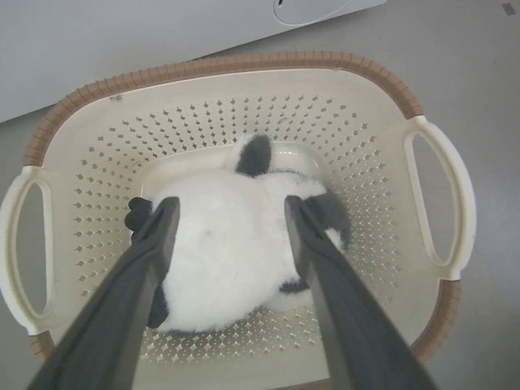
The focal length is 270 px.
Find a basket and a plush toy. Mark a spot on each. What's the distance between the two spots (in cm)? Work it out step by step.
Basket: at (323, 99), depth: about 23.9 cm
Plush toy: at (231, 275), depth: about 20.6 cm
Difference across the image: about 16.9 cm
Depth difference = 23.9 - 20.6 = 3.3 cm
Distance = sqrt(difference across the image^2 + depth difference^2) = sqrt(16.9^2 + 3.3^2) = 17.2 cm
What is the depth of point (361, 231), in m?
0.272
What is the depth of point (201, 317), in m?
0.207
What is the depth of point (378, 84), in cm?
19.9
